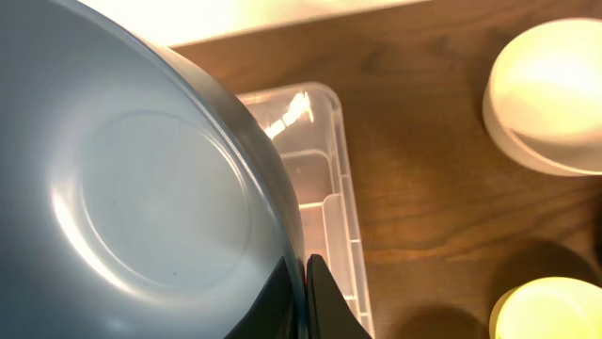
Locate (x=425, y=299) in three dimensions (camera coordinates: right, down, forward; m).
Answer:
(0.136, 0.141, 0.324)

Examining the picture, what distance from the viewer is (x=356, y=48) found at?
16.52 inches

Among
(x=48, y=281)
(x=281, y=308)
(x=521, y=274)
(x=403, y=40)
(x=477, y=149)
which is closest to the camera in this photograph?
(x=281, y=308)

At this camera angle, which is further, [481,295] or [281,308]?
[481,295]

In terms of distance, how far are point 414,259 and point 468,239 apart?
0.207 ft

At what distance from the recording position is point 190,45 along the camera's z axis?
46.8cm

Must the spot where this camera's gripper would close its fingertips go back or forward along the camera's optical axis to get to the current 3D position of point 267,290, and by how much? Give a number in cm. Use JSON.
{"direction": "back", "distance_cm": 2.2}

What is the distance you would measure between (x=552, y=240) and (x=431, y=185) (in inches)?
5.20

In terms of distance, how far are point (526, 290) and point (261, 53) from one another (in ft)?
1.391

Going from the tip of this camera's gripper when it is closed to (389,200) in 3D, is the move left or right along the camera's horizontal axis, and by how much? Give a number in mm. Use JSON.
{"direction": "right", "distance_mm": 108}

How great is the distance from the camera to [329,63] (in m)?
0.420

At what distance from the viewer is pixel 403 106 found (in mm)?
386

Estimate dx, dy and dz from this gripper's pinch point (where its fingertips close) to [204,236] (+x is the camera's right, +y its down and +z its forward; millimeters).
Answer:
(-43, -3, 46)

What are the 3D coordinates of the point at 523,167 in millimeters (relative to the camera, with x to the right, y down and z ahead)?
(256, -1, 343)

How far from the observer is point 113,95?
12.5cm

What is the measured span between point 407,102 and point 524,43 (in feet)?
0.431

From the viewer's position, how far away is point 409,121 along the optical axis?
1.246 feet

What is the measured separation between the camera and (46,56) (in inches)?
4.43

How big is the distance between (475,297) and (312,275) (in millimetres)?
318

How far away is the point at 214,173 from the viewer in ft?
0.433

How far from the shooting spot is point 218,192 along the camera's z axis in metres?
0.134

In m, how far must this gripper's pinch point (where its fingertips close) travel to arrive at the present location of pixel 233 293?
0.058

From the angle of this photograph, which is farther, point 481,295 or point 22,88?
point 481,295

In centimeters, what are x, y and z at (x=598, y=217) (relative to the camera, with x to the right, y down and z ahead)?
(31.5, 5.1, 31.8)

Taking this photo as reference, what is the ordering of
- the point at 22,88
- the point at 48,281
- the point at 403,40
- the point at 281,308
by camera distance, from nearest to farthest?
the point at 281,308 < the point at 22,88 < the point at 48,281 < the point at 403,40

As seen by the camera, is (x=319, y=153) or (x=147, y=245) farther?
(x=319, y=153)

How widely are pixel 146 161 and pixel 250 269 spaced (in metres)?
0.067
